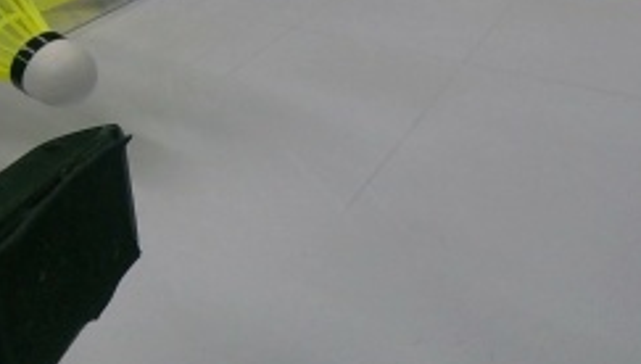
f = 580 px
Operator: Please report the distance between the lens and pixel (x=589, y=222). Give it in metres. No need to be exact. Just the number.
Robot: 0.22
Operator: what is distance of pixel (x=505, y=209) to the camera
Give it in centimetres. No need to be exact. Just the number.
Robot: 23
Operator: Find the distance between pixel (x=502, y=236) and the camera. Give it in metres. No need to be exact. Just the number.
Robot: 0.22
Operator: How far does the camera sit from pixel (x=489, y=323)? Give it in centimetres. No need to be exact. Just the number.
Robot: 19
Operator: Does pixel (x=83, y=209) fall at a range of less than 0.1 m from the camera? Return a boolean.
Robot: True
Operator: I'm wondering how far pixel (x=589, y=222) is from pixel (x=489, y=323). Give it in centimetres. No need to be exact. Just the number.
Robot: 6
